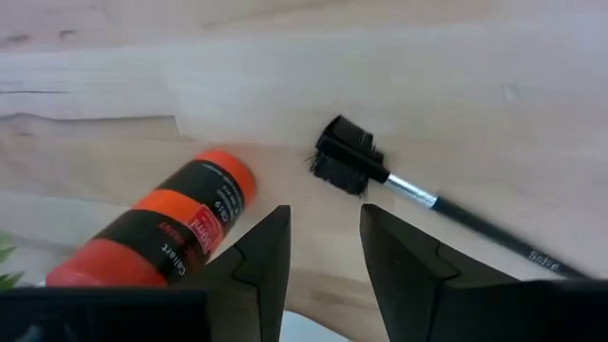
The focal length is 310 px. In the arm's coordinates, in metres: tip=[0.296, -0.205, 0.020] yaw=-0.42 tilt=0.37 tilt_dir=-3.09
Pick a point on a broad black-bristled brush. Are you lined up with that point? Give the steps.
Broad black-bristled brush: pixel (347, 161)
Going straight down, the gripper lands at: (346, 187)
Gap right in the picture ≈ 0.000 m
Gap up in the picture ≈ 0.013 m
Picture right, in the arm's axes = (cos(yaw), sin(yaw)) = (cos(-0.42), sin(-0.42)) = (0.913, -0.408)
Picture up, in the arm's axes = (-sin(yaw), cos(yaw)) = (0.408, 0.913)
Move = gap right × picture right + gap up × picture up = 0.000 × (0.913, -0.408) + 0.013 × (0.408, 0.913) = (0.005, 0.012) m
Goal = tip + move = (0.296, -0.205) + (0.005, 0.012) = (0.301, -0.193) m
Distance to move = √(0.005² + 0.012²) = 0.013 m
Lined up (within 0.02 m)? 0.013 < 0.02, so yes
